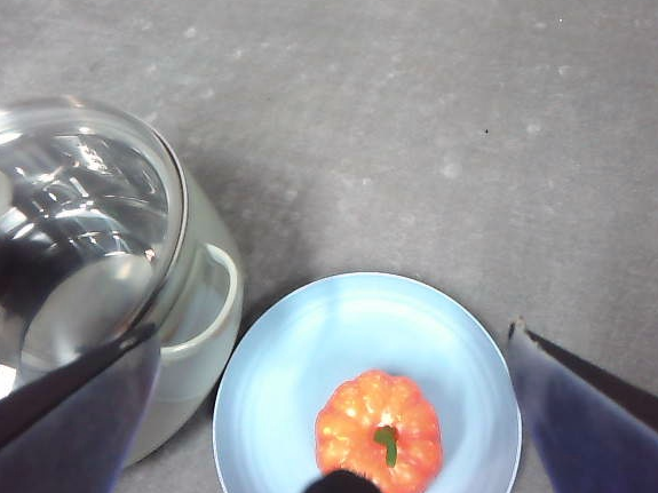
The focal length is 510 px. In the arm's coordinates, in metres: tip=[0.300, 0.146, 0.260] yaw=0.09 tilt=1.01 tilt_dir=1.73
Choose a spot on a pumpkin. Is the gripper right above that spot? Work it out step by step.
Pumpkin: at (377, 436)
Going straight down, the gripper lands at: (366, 485)
Error right in the image ≈ 0.006 m
Error up in the image ≈ 0.025 m
Image right, in the arm's axes = (cos(yaw), sin(yaw)) = (cos(0.09), sin(0.09)) = (0.996, 0.090)
Image up, in the arm's axes = (-sin(yaw), cos(yaw)) = (-0.090, 0.996)
Move = error right * image right + error up * image up = 0.006 * (0.996, 0.090) + 0.025 * (-0.090, 0.996) = (0.004, 0.025) m
Target = tip + move = (0.300, 0.146) + (0.004, 0.025) = (0.304, 0.171) m
Length of the move = sqrt(0.004^2 + 0.025^2) = 0.025 m
Lined up (within 0.02 m)? 0.025 >= 0.02, so no
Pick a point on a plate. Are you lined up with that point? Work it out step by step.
Plate: at (291, 388)
Going straight down, the gripper lands at: (366, 485)
Error right in the image ≈ -0.055 m
Error up in the image ≈ 0.073 m
Image right, in the arm's axes = (cos(yaw), sin(yaw)) = (cos(0.09), sin(0.09)) = (0.996, 0.090)
Image up, in the arm's axes = (-sin(yaw), cos(yaw)) = (-0.090, 0.996)
Move = error right * image right + error up * image up = -0.055 * (0.996, 0.090) + 0.073 * (-0.090, 0.996) = (-0.061, 0.068) m
Target = tip + move = (0.300, 0.146) + (-0.061, 0.068) = (0.239, 0.214) m
Length of the move = sqrt((-0.061)^2 + 0.068^2) = 0.091 m
Lined up (within 0.02 m)? 0.091 >= 0.02, so no
